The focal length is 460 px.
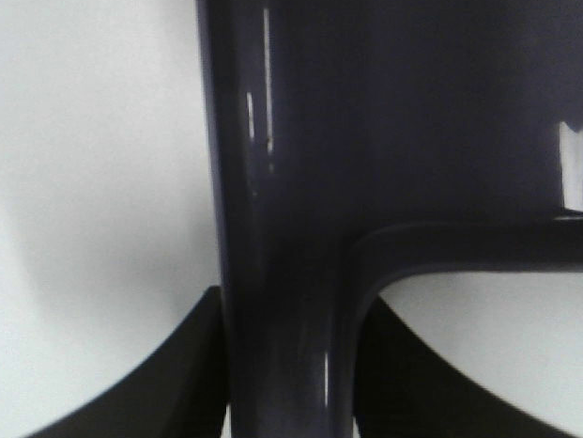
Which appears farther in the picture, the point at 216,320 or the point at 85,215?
the point at 85,215

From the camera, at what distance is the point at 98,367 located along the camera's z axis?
137 mm

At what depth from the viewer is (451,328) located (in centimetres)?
12.8

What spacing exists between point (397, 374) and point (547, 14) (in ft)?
0.259

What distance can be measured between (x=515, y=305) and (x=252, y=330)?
70 mm

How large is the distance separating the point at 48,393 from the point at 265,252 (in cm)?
8.3

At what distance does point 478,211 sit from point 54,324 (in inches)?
4.62

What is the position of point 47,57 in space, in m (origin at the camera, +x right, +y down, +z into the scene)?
(-0.059, -0.039, 0.110)

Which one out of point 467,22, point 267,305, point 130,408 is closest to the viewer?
point 130,408

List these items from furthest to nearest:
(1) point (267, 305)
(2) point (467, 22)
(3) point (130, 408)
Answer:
(1) point (267, 305) > (2) point (467, 22) > (3) point (130, 408)

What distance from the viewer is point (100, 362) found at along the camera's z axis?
0.448ft

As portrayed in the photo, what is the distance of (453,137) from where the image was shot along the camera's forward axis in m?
0.104

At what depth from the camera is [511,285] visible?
124 millimetres

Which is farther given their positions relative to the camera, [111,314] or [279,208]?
[111,314]

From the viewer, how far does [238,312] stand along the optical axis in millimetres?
120

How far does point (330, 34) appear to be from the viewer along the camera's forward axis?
0.098m

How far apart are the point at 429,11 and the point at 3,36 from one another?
9.9 cm

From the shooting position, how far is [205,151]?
0.380ft

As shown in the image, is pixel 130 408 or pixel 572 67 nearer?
pixel 130 408

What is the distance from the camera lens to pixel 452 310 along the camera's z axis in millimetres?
127

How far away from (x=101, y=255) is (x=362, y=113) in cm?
7.8

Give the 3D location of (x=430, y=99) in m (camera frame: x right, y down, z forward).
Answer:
(0.030, -0.026, 0.101)

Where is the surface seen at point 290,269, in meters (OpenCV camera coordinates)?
(0.000, 0.012, 0.115)
